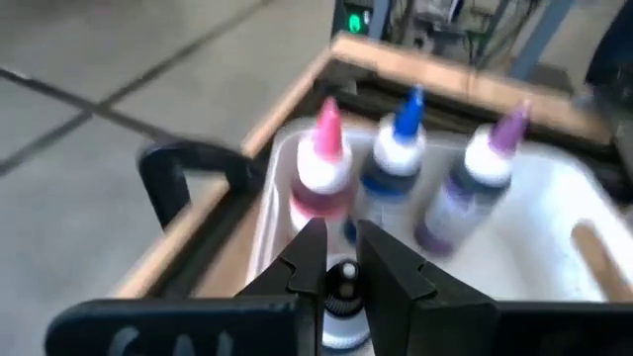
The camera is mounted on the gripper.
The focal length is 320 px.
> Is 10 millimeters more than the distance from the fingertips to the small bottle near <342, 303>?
No
